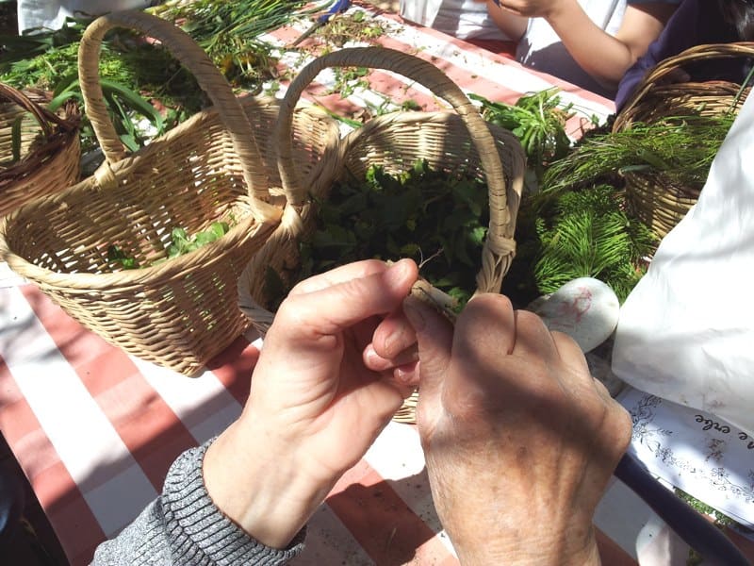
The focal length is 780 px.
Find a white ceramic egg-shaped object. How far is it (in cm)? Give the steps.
Pixel: (581, 311)
Endpoints: (536, 306), (617, 316)
Apparent size = sqrt((617 - 536)^2 + (316 - 306)^2) = 82 px
True size ≈ 8.2 cm
Depth = focal length * true size / apparent size = 780 * 8.2 / 82 = 78.0 cm
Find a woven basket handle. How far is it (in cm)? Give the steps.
Pixel: (442, 91)
Endpoints: (308, 64), (512, 223)
Apparent size = sqrt((512 - 308)^2 + (223 - 64)^2) = 259 px
True size ≈ 23.0 cm
Depth = focal length * true size / apparent size = 780 * 23.0 / 259 = 69.3 cm
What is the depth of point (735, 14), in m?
0.99
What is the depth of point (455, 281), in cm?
80.8
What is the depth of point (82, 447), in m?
0.79
